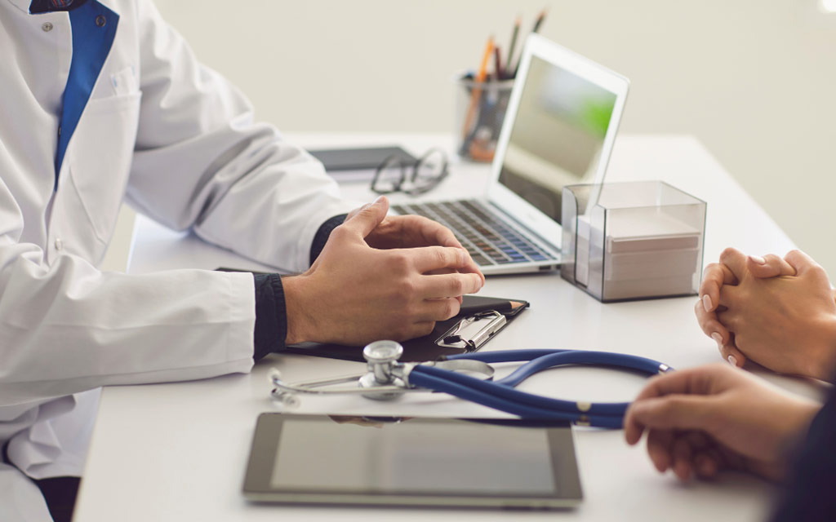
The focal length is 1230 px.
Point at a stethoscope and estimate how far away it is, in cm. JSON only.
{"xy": [478, 387], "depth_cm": 92.1}
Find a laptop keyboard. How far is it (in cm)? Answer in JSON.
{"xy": [481, 232], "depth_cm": 132.0}
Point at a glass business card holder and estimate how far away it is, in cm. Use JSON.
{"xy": [632, 240], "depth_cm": 111.1}
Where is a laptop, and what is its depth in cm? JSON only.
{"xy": [537, 160], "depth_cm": 133.4}
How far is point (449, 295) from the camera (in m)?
1.051
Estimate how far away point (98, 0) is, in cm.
119.6
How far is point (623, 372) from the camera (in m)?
1.001
